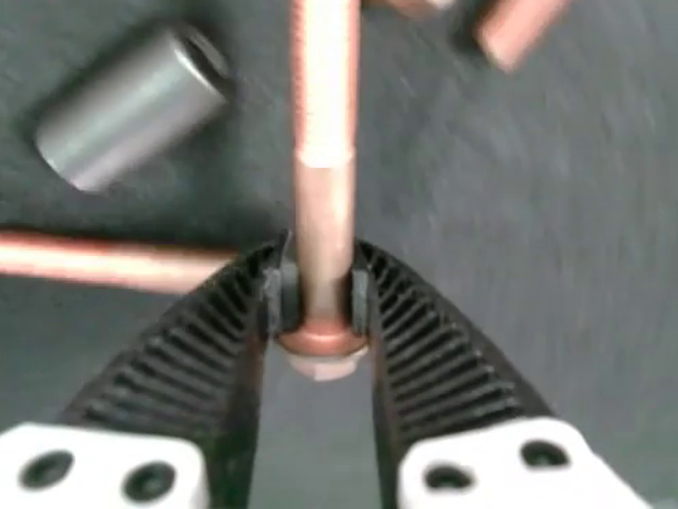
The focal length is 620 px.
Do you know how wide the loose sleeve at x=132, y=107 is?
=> The loose sleeve at x=132, y=107 measures 0.7 inches across.
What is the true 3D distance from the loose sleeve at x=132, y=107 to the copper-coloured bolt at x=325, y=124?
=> The estimated distance from the copper-coloured bolt at x=325, y=124 to the loose sleeve at x=132, y=107 is 1.4 inches.
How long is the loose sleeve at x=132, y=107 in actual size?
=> A ruler laid along the loose sleeve at x=132, y=107 would read about 1.5 inches.
